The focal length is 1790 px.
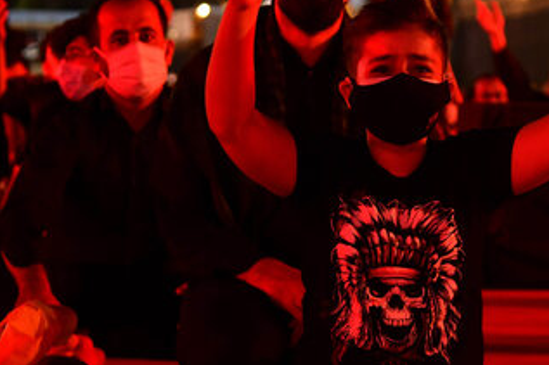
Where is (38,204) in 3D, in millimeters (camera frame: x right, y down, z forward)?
(-805, 77, 6115)

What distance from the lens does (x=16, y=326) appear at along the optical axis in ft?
17.6

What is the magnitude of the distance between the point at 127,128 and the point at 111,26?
1.32 feet

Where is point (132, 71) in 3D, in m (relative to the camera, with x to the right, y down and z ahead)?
(-0.49, -0.38, 6.13)

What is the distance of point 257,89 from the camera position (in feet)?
17.1

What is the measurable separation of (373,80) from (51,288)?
9.84 feet

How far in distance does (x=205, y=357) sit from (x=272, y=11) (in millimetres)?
1059

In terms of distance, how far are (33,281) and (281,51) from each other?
131 centimetres

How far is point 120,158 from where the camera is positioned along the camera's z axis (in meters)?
6.43

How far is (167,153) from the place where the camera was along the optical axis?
17.8ft

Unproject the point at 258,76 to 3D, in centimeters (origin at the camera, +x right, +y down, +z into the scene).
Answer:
(-5, -31, 523)

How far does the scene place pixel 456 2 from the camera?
3521 centimetres

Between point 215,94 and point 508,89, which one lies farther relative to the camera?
point 508,89

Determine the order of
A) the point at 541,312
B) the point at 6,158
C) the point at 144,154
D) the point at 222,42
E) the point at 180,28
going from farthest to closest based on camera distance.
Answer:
the point at 180,28
the point at 6,158
the point at 541,312
the point at 144,154
the point at 222,42

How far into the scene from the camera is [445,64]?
4202mm

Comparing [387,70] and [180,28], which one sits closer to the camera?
[387,70]

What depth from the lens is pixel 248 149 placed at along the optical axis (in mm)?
4000

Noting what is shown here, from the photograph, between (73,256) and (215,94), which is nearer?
(215,94)

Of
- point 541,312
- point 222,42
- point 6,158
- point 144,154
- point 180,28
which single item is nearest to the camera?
point 222,42

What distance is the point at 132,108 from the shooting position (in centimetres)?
632

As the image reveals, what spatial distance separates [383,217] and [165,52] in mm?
2322

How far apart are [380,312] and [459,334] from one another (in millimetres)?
194

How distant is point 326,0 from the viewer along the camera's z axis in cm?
510
